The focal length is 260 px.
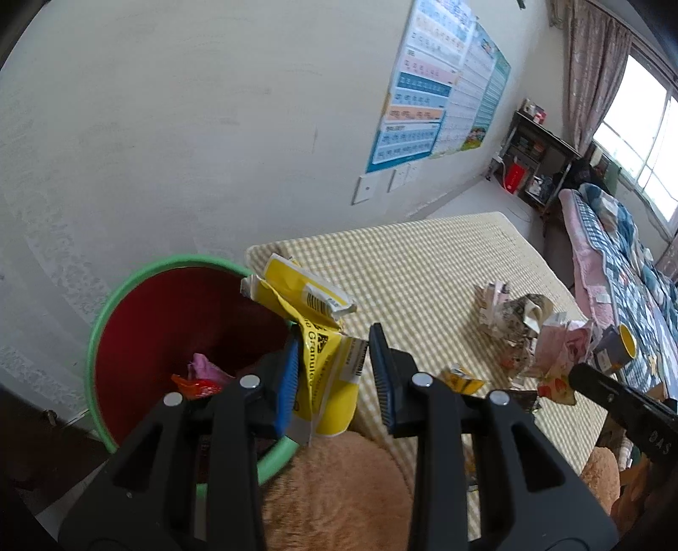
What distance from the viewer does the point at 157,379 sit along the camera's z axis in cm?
28.5

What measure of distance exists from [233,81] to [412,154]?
0.656 metres

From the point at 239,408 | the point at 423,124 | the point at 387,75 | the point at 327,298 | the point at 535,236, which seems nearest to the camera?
the point at 239,408

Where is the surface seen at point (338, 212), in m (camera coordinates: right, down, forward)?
(0.004, -0.147, 0.689)

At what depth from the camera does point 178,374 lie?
1.094ft

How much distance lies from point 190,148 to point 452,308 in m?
0.421

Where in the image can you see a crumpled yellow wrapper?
(313, 322)

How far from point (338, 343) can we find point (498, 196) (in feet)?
7.419

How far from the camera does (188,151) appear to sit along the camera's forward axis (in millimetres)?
292

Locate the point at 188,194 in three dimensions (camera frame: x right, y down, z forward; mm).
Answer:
(-224, -109, 339)

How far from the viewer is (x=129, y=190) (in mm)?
255

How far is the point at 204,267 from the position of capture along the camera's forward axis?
0.873ft

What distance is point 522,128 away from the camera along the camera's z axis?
174.0cm

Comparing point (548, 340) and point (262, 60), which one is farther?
point (262, 60)

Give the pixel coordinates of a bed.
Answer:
(614, 246)

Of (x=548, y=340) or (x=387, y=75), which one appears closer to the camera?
(x=548, y=340)

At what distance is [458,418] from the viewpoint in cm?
5.7

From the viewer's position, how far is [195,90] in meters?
0.238

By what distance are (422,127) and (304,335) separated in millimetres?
807
